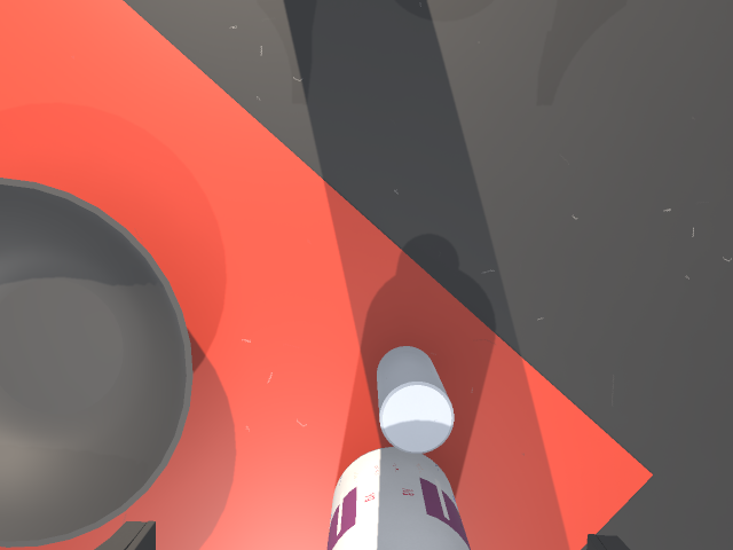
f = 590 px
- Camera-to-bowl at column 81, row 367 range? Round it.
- Close to 31 centimeters.
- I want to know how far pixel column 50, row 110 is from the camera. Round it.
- I'd estimate 31 centimeters.
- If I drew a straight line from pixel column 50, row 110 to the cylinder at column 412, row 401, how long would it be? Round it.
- ~24 centimeters
